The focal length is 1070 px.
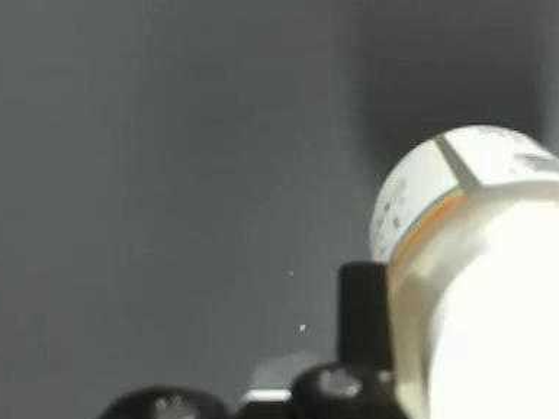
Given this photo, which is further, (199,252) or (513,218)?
(199,252)

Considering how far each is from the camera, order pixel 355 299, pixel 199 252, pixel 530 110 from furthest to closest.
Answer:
pixel 199 252
pixel 530 110
pixel 355 299

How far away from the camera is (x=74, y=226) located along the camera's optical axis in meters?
0.304

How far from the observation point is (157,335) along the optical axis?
0.309m

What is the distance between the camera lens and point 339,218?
0.963ft

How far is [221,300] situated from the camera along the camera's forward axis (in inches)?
11.97

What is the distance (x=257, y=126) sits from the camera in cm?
29.0

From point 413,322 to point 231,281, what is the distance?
152 millimetres

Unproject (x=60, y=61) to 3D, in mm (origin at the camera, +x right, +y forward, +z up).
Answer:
(-59, 293, 40)

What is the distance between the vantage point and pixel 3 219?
1.004 ft

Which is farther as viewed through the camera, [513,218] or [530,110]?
[530,110]

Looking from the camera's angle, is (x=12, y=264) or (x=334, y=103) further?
(x=12, y=264)

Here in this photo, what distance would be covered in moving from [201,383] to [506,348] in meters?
0.178

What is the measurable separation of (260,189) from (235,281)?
2.8 centimetres

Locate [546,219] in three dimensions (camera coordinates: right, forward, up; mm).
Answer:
(40, 158, -2)

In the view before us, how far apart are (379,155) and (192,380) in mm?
86

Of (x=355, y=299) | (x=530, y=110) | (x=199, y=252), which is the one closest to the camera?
(x=355, y=299)

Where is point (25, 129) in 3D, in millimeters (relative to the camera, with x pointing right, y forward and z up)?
(-69, 299, 22)

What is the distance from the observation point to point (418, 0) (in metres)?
0.277

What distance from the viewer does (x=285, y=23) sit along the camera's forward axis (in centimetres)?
28.3

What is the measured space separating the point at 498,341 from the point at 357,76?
0.150 m

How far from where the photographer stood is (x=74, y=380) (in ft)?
1.035

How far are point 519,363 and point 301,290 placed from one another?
159 mm
